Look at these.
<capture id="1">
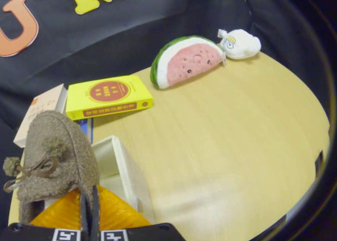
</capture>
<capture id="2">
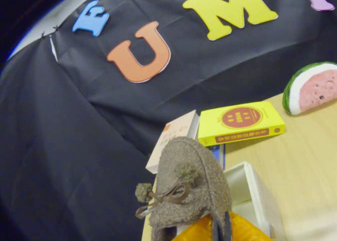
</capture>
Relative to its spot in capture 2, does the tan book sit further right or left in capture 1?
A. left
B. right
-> A
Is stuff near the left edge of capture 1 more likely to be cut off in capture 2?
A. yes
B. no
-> B
